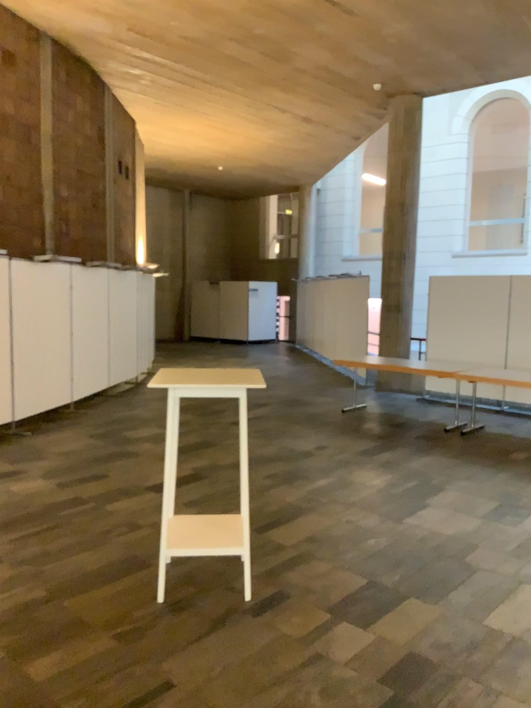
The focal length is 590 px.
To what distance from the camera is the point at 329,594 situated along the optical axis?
10.6 ft

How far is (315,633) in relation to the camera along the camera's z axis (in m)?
2.86

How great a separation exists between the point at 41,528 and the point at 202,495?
1.16 metres

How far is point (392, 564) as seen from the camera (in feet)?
11.8

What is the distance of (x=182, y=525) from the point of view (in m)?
3.38

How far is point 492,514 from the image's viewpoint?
4.39 m

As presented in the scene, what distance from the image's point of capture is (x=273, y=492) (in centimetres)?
477

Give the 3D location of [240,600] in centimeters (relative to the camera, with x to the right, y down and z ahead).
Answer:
(-13, 134, 314)

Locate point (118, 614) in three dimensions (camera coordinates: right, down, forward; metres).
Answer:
(-0.73, 1.35, 2.99)

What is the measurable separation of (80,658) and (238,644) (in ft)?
2.32

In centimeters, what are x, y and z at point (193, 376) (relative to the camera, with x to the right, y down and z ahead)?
(-38, 16, 319)

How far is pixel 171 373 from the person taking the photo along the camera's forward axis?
3166 mm

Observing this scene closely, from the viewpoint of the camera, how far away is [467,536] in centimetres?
401

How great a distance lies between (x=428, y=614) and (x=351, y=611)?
0.40 meters

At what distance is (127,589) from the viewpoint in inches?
127
